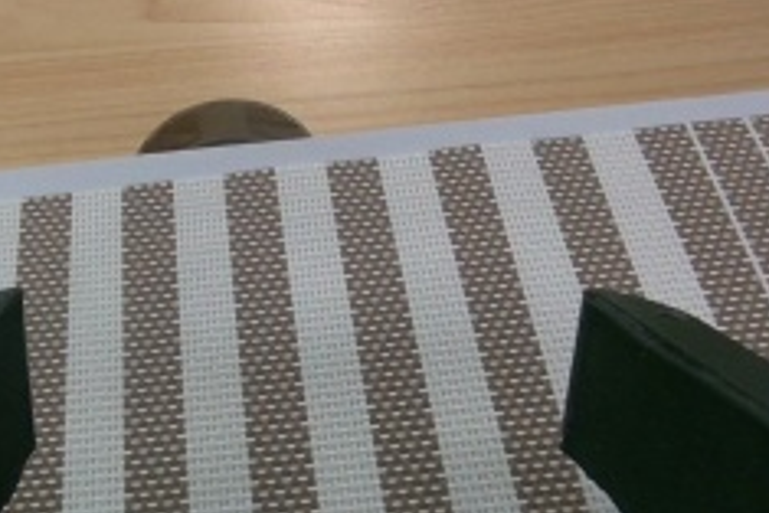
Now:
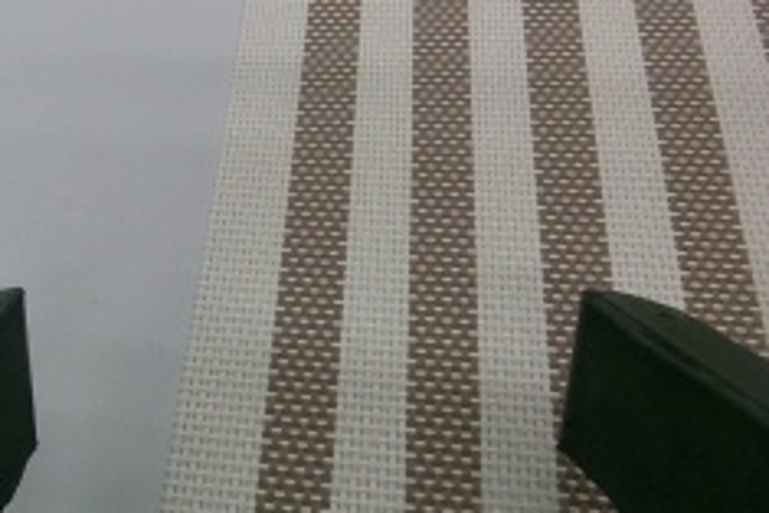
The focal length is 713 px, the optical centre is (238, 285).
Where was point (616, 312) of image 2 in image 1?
on the gripper
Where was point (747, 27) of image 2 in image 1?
[493, 435]
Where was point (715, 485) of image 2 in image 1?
on the gripper
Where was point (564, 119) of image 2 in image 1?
out of view
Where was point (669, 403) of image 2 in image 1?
on the gripper
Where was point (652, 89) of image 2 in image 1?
out of view
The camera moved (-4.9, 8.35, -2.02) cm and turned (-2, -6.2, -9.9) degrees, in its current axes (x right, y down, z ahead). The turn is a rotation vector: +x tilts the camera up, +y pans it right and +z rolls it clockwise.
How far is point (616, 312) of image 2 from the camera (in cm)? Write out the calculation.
Same point in image 1: it moves with the camera, so can't triangulate
Depth: about 8.3 cm
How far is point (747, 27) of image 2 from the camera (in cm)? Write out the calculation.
Same point in image 1: (493, 435)
Lens distortion: small
Without the rotation = (493, 435) rotated by (2, 6.2, 9.9) degrees = (552, 465)
Parallax in y = 465 - 27 = 438 px
Pixels from centre = 465 - 285 = 180 px
Depth = (focal length * move down - pixels from centre * move ahead) / parallax = (713 * 8.35 - 180 * (-2.02)) / 438 = (5953.55 - (-363.6)) / 438 = 6317.15 / 438 = 14.4 cm
